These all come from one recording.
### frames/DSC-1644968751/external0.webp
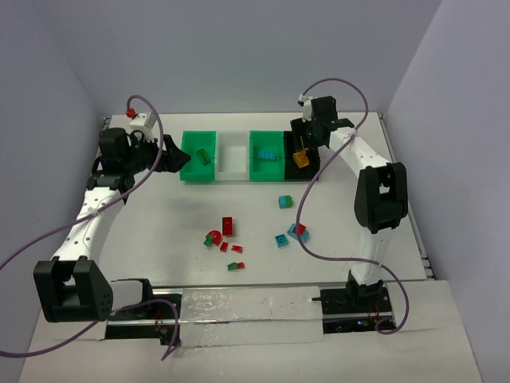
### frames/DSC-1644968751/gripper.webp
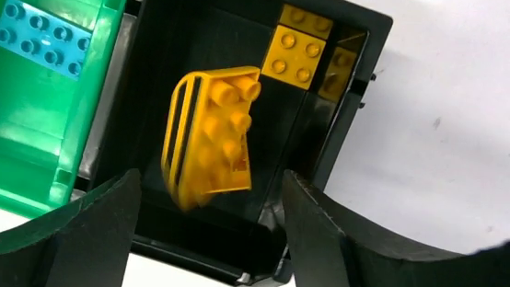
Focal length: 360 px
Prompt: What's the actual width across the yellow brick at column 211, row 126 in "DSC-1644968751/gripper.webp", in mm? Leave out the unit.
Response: 48

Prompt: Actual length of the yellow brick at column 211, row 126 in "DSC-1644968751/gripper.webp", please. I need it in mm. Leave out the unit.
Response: 80

